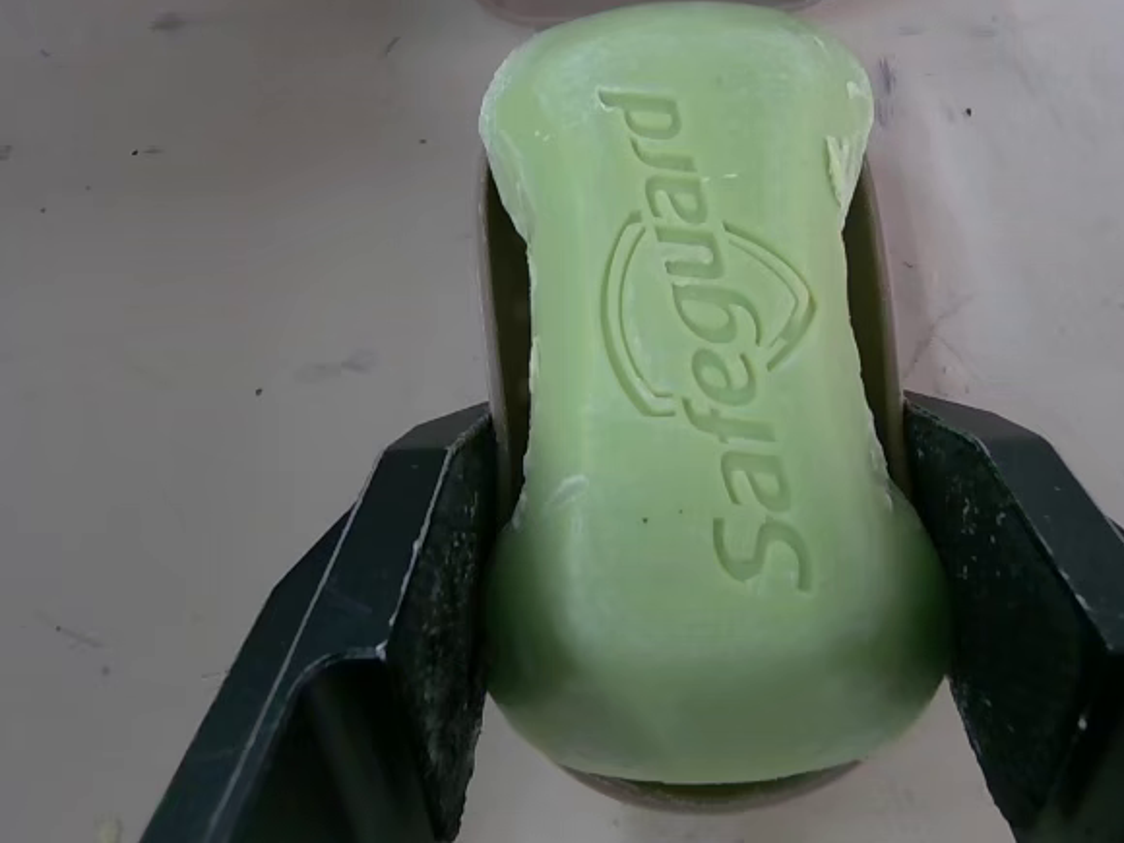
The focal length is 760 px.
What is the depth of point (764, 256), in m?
0.08
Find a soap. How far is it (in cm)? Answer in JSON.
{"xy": [718, 609], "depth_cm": 6.8}
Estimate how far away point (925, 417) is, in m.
0.09
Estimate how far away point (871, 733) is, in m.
0.07
